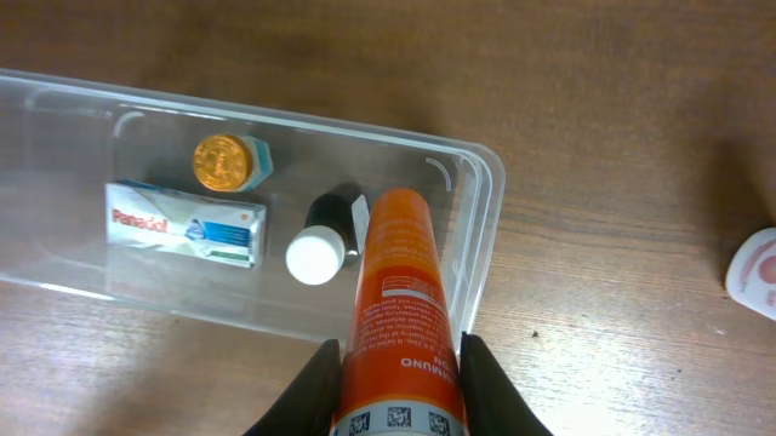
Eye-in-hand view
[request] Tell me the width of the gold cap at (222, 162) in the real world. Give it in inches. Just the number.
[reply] 1.6
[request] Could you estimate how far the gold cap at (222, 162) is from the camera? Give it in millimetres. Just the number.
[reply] 269
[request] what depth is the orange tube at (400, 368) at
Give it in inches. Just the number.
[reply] 3.0
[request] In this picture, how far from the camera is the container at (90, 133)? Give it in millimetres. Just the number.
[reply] 331
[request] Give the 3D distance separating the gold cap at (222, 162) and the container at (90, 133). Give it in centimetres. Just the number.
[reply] 15.6
